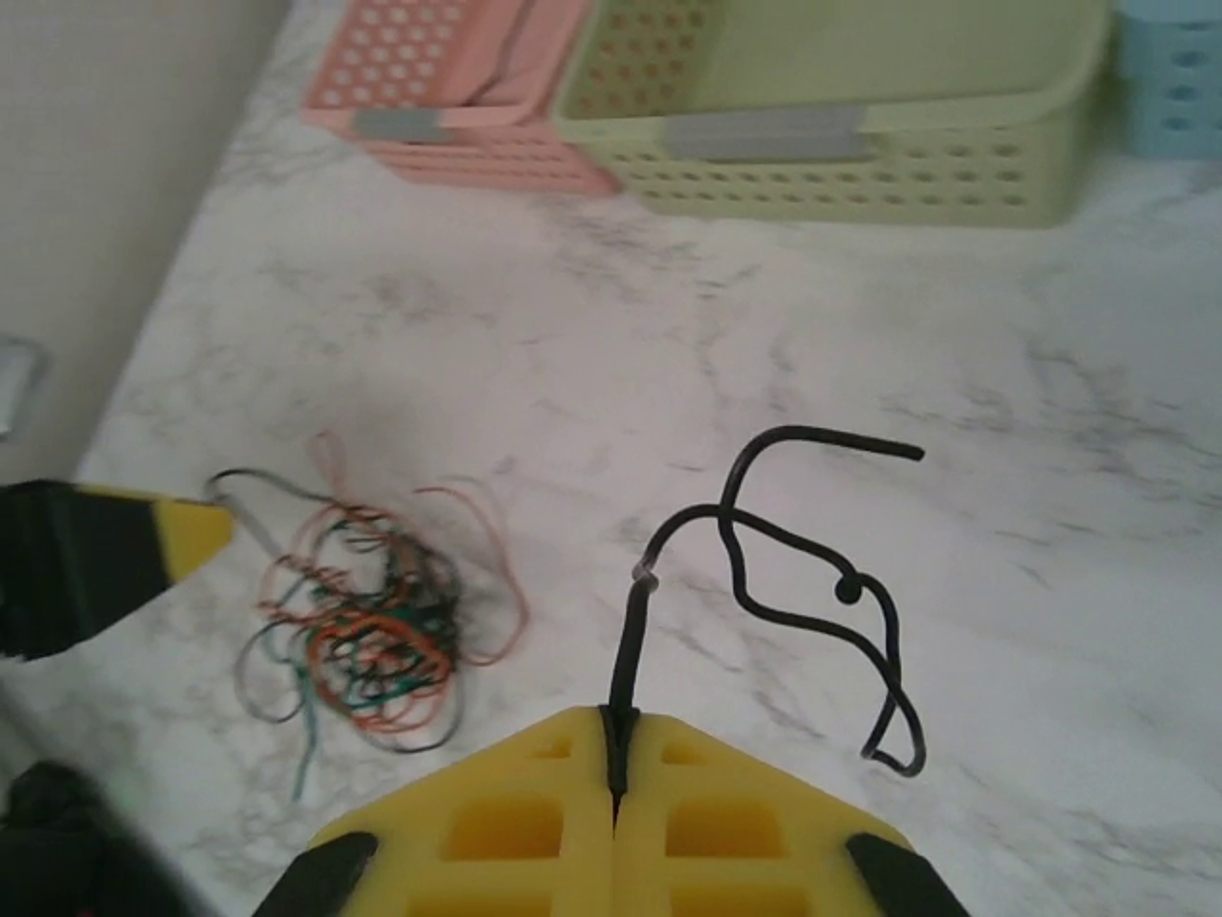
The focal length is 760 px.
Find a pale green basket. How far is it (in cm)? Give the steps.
Pixel: (701, 128)
Edges: (552, 113), (1089, 113)
Span in pixels = 1089 - 552 = 537 px
True span ~ 20.5 cm
Distance = focal length * true span / span in pixels = 760 * 20.5 / 537 = 29.0 cm
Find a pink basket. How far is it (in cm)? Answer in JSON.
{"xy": [440, 86], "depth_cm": 52.1}
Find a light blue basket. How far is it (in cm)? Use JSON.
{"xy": [1173, 37], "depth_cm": 21.5}
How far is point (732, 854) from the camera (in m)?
0.072
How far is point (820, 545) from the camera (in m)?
0.297
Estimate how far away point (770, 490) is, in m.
0.315
